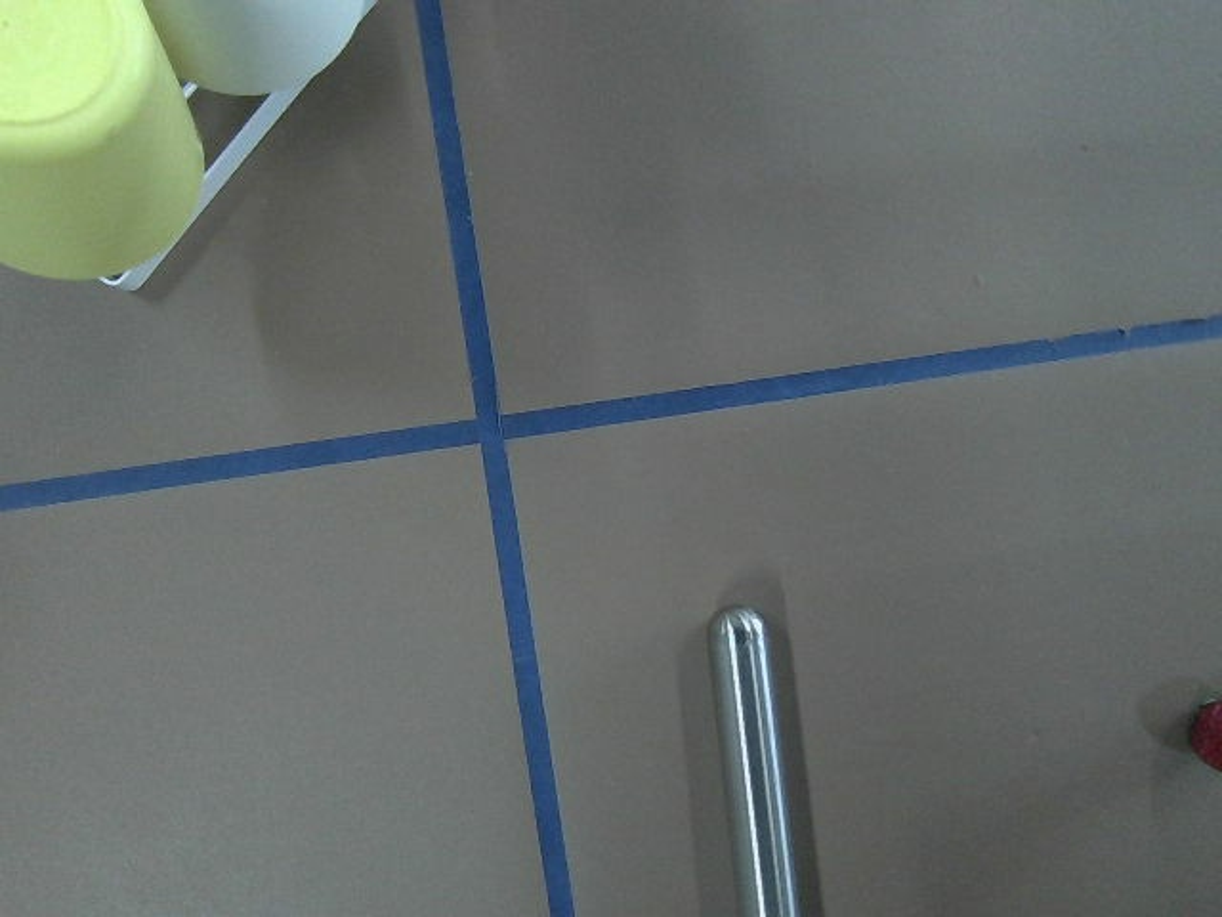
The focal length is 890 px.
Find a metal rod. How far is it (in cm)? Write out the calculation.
Pixel: (745, 692)
Edge pixels: (725, 766), (780, 760)
Size in the image = sqrt((780 - 725)^2 + (766 - 760)^2) = 55 px
Actual size ≈ 2.2 cm
Depth = focal length * actual size / size in the image = 890 * 2.2 / 55 = 35.6 cm
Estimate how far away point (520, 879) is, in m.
0.358
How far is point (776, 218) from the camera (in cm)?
35.8
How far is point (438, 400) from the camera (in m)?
0.351
